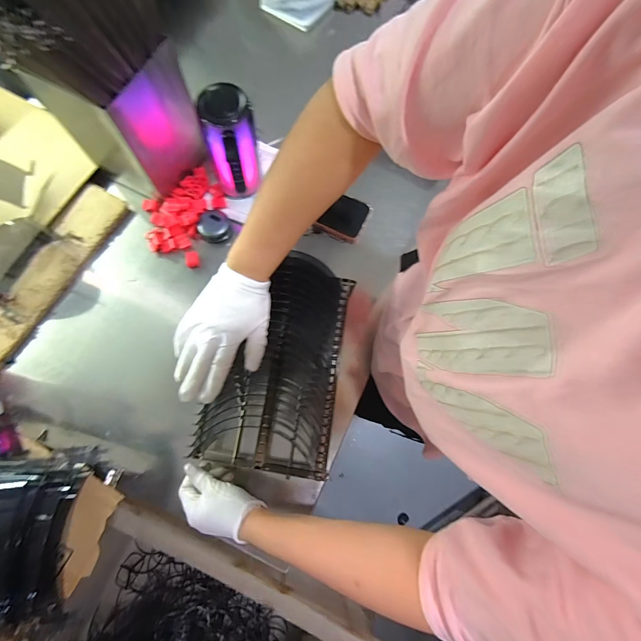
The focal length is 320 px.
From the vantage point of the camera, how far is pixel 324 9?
2.457ft

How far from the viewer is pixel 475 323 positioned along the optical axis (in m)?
0.27

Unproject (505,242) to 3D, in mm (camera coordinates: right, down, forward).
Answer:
(127, -53, 233)

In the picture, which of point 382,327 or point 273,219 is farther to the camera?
point 382,327

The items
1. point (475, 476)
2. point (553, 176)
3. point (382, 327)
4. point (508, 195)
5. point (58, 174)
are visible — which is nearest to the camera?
point (553, 176)

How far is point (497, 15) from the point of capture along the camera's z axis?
0.19m

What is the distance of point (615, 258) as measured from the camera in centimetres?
19.1

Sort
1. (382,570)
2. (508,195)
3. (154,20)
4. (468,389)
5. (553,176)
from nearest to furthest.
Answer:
(553,176), (508,195), (468,389), (382,570), (154,20)

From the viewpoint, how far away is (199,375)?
376 mm

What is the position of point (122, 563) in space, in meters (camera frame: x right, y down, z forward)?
(-0.640, 0.783, 0.983)

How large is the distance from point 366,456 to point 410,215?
38.78 inches

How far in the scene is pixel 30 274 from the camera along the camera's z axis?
524 millimetres

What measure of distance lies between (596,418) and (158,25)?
3.797ft

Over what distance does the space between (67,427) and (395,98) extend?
66.9 cm

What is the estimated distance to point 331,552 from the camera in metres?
0.36

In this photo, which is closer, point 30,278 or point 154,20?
point 30,278

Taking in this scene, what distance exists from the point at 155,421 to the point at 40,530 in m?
0.26

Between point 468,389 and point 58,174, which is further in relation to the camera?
point 58,174

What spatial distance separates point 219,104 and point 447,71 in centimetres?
35.9

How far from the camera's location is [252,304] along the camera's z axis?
1.311 feet

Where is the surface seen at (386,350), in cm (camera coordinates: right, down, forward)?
(9.3, 4.5, 47.5)

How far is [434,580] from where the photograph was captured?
0.31 m

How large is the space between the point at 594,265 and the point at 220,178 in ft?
1.89
